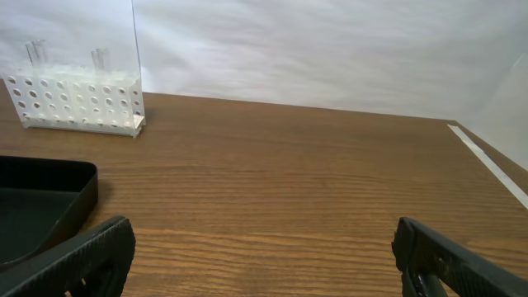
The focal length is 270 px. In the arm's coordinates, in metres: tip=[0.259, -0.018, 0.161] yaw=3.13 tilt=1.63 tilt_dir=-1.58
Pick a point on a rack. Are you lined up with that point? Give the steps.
Rack: at (76, 102)
Where the gripper would land if lowered vertically: below the image
Gap right in the image ≈ -0.303 m
Gap up in the image ≈ 0.308 m
Image right, in the arm's axes = (cos(yaw), sin(yaw)) = (cos(3.13), sin(3.13)) = (-1.000, 0.012)
Image up, in the arm's axes = (-sin(yaw), cos(yaw)) = (-0.012, -1.000)
Move = gap right × image right + gap up × image up = -0.303 × (-1.000, 0.012) + 0.308 × (-0.012, -1.000) = (0.299, -0.312) m
New position = tip + move = (0.259, -0.018) + (0.299, -0.312) = (0.558, -0.330) m
Length of the move = √(0.299² + (-0.312)²) = 0.432 m
Lined up (within 0.02 m)? 0.432 ≥ 0.02, so no
